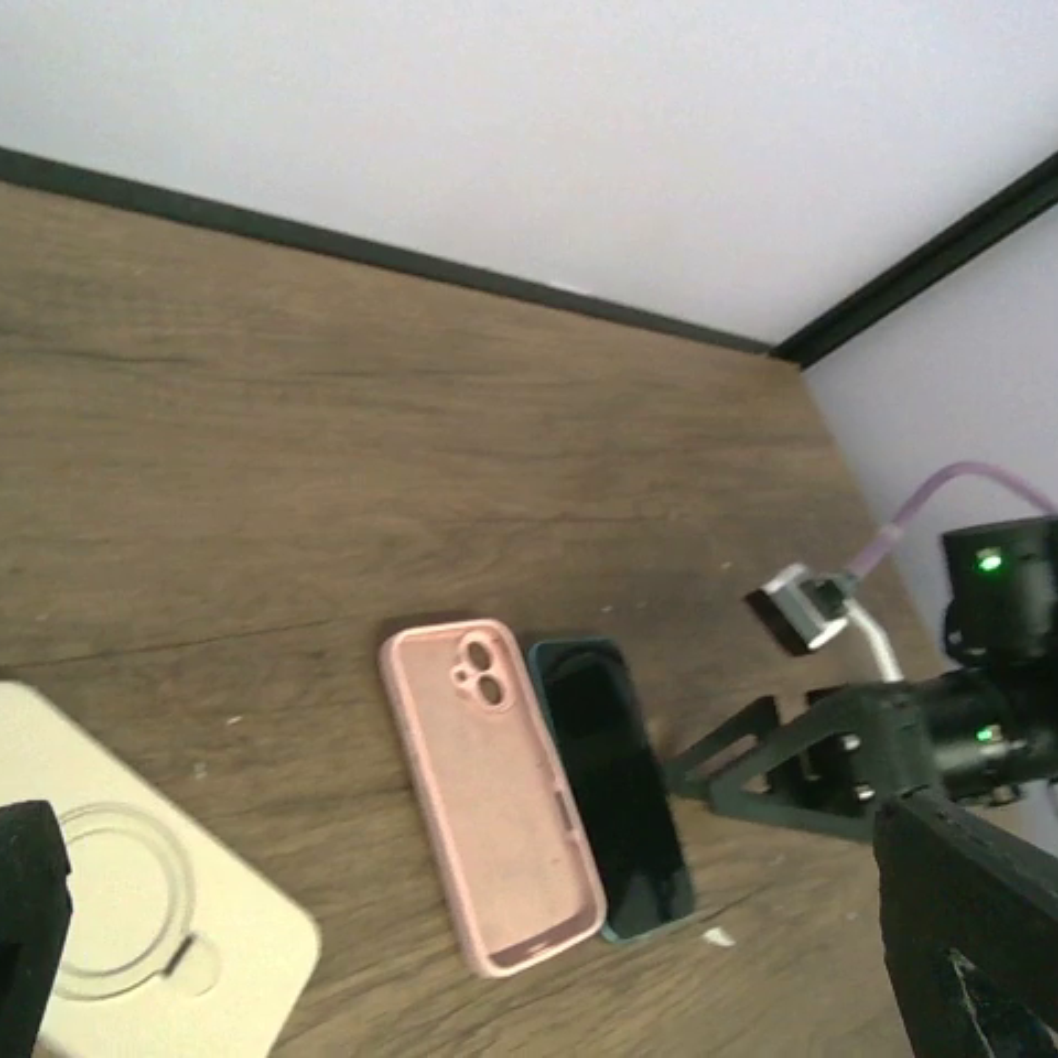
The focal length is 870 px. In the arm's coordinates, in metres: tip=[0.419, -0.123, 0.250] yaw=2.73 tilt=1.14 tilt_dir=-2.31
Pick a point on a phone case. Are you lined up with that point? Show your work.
Phone case: at (186, 957)
Spot straight below the gripper: (12, 1020)
Gap right in the picture ≈ 0.046 m
Gap up in the picture ≈ 0.019 m
Picture right, in the arm's axes = (cos(yaw), sin(yaw)) = (cos(2.73), sin(2.73)) = (-0.916, 0.400)
Picture up, in the arm's axes = (-sin(yaw), cos(yaw)) = (-0.400, -0.916)
Move = gap right · picture right + gap up · picture up = 0.046 · (-0.916, 0.400) + 0.019 · (-0.400, -0.916) = (-0.050, 0.001) m
Goal = tip + move = (0.419, -0.123) + (-0.050, 0.001) = (0.369, -0.122) m
Distance to move = √((-0.050)² + 0.001²) = 0.050 m
Lined up (within 0.02 m)? 0.050 ≥ 0.02, so no
